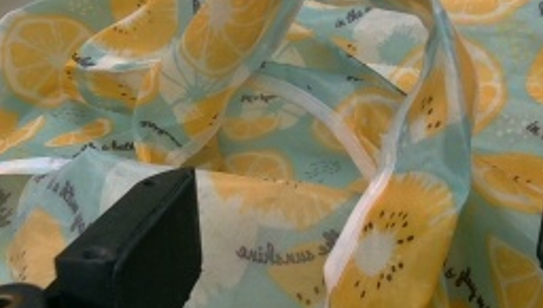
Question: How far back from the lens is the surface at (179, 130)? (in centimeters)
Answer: 18.3 centimeters

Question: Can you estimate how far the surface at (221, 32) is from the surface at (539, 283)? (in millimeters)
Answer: 111 millimeters

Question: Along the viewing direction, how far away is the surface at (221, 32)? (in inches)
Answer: 5.6 inches

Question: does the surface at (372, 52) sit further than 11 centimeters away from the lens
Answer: yep

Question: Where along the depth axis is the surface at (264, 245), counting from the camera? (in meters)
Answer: 0.124 meters

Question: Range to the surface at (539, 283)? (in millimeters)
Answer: 101 millimeters

